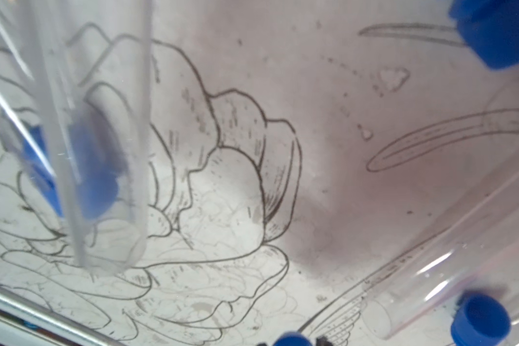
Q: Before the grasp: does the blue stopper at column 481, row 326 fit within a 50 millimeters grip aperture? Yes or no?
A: yes
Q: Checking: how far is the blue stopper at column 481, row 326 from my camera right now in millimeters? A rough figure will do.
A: 113 millimeters
